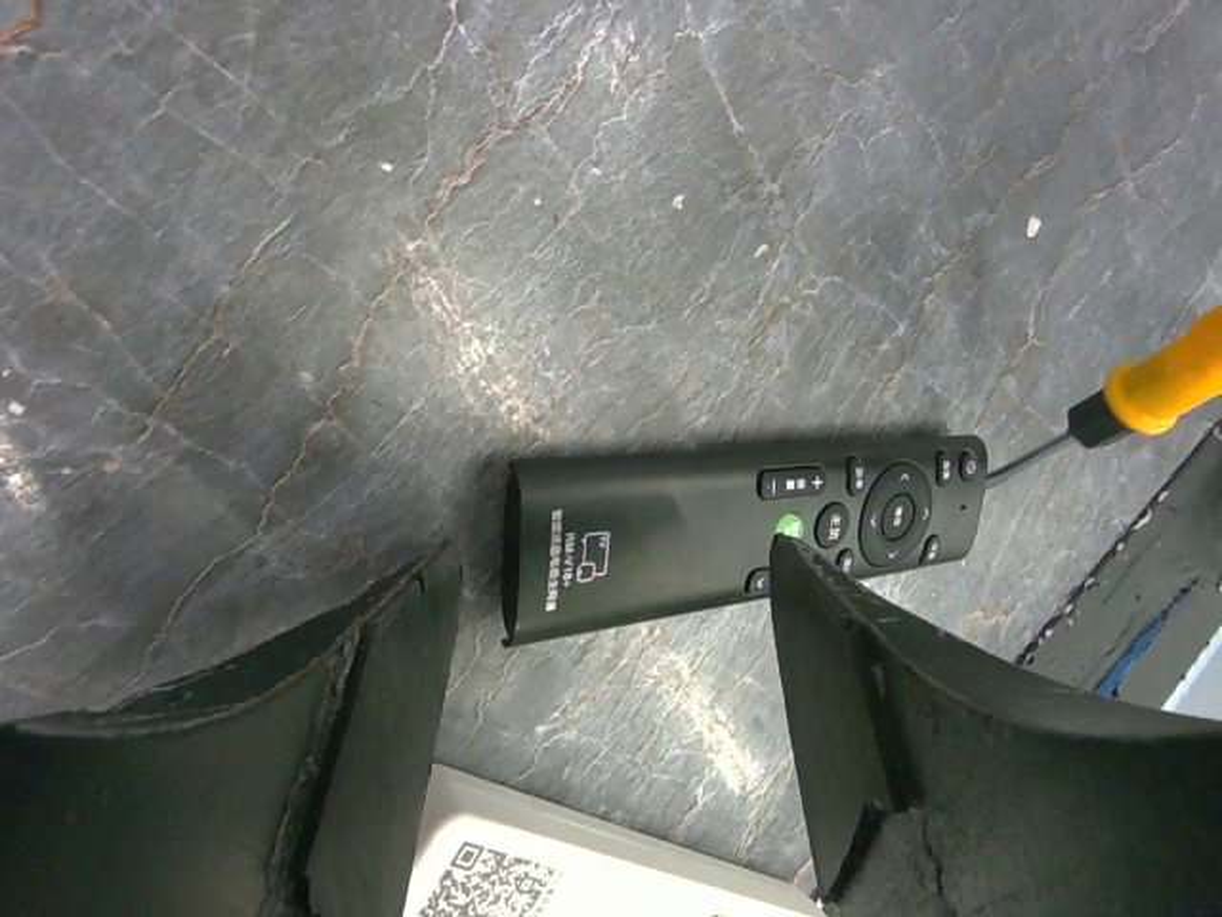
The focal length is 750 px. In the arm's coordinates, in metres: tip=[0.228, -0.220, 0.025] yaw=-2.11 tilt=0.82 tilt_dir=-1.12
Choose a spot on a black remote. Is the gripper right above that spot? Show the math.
Black remote: pixel (617, 539)
Going straight down, the gripper lands at: (595, 549)
Error right in the image ≈ 0.005 m
Error up in the image ≈ 0.001 m
Image right, in the arm's axes = (cos(yaw), sin(yaw)) = (cos(-2.11), sin(-2.11)) = (-0.513, -0.858)
Image up, in the arm's axes = (-sin(yaw), cos(yaw)) = (0.858, -0.513)
Move = error right × image right + error up × image up = 0.005 × (-0.513, -0.858) + 0.001 × (0.858, -0.513) = (-0.002, -0.005) m
Target = tip + move = (0.228, -0.220) + (-0.002, -0.005) = (0.226, -0.225) m
Distance to move = √((-0.002)² + (-0.005)²) = 0.005 m
Lined up (within 0.02 m)? 0.005 < 0.02, so yes
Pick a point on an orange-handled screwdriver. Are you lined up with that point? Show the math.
Orange-handled screwdriver: pixel (1152, 392)
Going straight down, the gripper lands at: (595, 549)
Error right in the image ≈ 0.133 m
Error up in the image ≈ 0.027 m
Image right, in the arm's axes = (cos(yaw), sin(yaw)) = (cos(-2.11), sin(-2.11)) = (-0.513, -0.858)
Image up, in the arm's axes = (-sin(yaw), cos(yaw)) = (0.858, -0.513)
Move = error right × image right + error up × image up = 0.133 × (-0.513, -0.858) + 0.027 × (0.858, -0.513) = (-0.045, -0.128) m
Target = tip + move = (0.228, -0.220) + (-0.045, -0.128) = (0.183, -0.348) m
Distance to move = √((-0.045)² + (-0.128)²) = 0.136 m
Lined up (within 0.02 m)? 0.136 ≥ 0.02, so no
